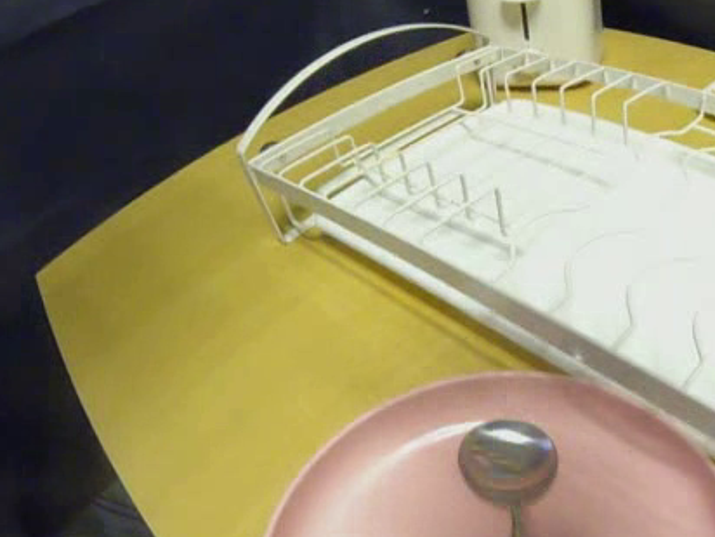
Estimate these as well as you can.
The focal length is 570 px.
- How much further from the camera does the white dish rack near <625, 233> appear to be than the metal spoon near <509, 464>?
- About 113 millimeters
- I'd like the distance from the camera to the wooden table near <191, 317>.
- About 420 millimeters
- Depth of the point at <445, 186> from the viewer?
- About 436 millimeters
